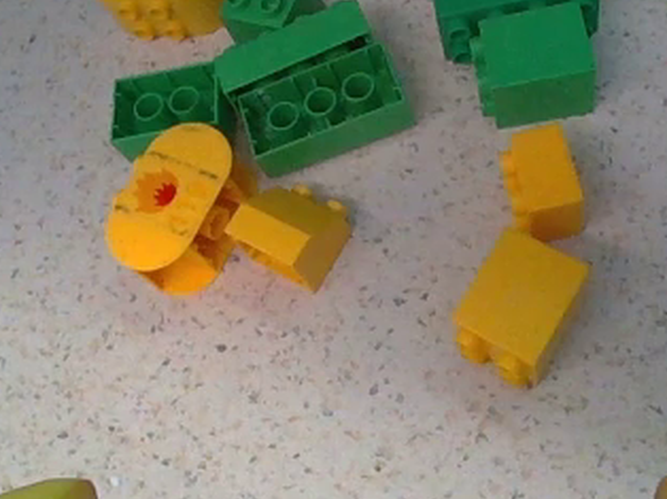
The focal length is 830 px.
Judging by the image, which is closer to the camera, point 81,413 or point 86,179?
point 81,413

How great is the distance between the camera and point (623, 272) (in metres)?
0.297

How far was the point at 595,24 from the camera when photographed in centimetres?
32.7

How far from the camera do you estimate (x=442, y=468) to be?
28.8cm

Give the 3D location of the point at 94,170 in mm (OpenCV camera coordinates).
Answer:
(-106, -35, 371)

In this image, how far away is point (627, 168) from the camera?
31.0cm

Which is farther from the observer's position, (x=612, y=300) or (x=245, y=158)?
(x=245, y=158)

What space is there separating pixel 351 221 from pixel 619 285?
0.104m

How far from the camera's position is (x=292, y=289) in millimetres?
326

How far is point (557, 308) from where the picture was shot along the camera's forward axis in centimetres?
26.7

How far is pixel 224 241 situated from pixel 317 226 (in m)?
0.046

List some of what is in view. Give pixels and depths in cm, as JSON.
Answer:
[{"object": "loose legos", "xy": [317, 90], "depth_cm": 33.0}]

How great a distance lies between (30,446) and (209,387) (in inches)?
2.96

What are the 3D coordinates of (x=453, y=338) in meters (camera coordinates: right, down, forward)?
(0.044, 0.032, 0.303)

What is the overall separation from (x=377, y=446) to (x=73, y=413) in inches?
4.80

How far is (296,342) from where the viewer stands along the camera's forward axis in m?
0.318

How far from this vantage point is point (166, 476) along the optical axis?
31.2 centimetres

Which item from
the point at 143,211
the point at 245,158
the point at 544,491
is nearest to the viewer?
the point at 544,491
